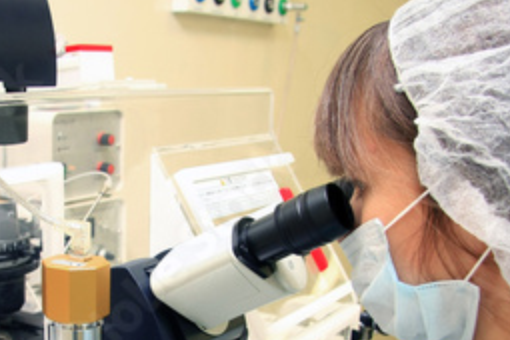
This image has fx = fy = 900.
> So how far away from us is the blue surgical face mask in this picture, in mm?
856
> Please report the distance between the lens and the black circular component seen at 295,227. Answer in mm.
779
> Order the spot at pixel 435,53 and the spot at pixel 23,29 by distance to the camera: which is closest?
spot at pixel 435,53
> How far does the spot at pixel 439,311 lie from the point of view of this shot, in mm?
843
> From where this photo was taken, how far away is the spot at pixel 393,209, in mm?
830
